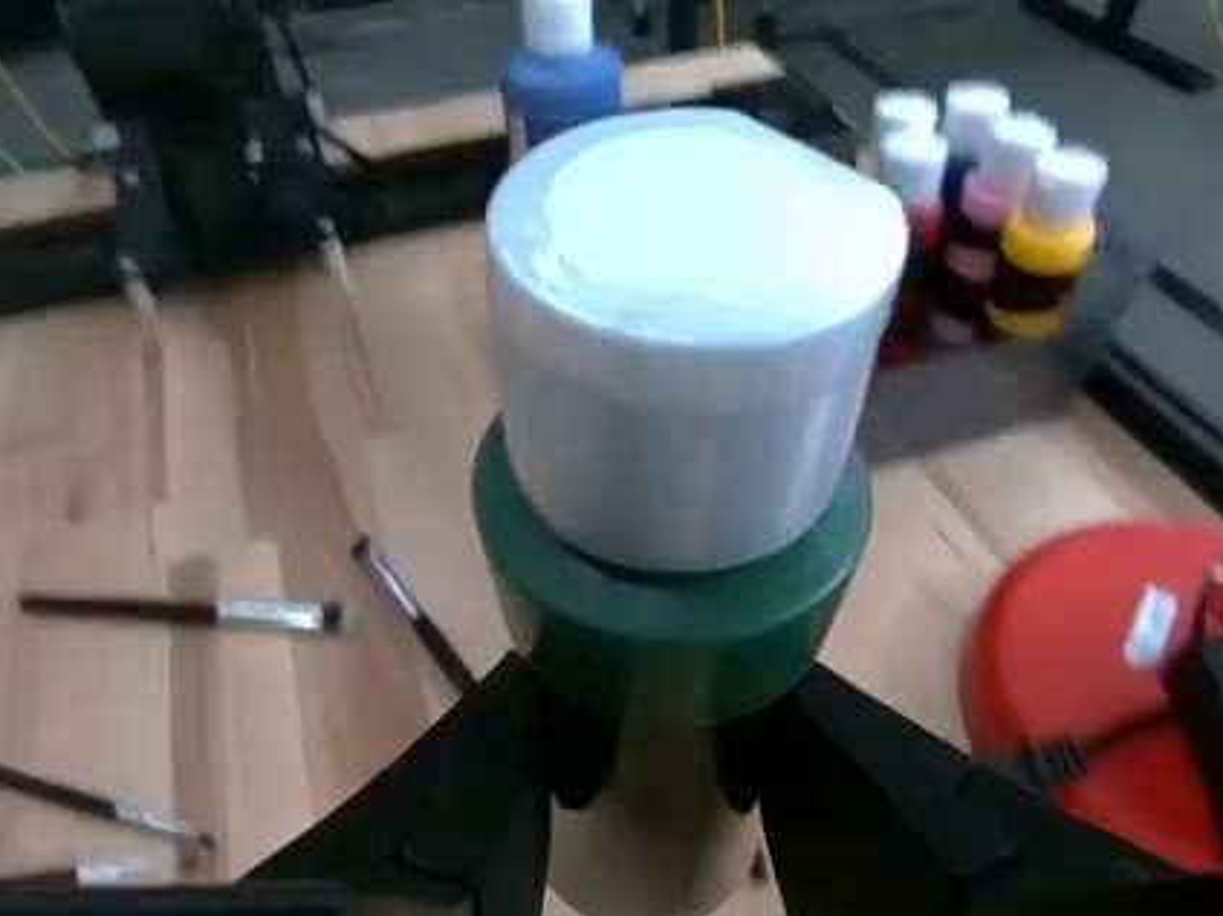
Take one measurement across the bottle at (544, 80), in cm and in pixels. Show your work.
Real size ≈ 4.6 cm
Opposite edges: (504, 80), (620, 80)
Size in the image = 620 − 504 = 116 px
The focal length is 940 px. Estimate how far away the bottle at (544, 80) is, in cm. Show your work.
Depth = focal length × real size ÷ size in the image = 940 × 4.6 ÷ 116 = 37.3 cm
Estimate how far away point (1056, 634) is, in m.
0.31
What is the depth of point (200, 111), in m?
0.48
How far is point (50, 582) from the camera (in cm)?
38.0
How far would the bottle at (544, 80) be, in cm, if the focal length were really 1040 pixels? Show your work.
Depth = focal length × real size ÷ size in the image = 1040 × 4.6 ÷ 116 = 41.2 cm
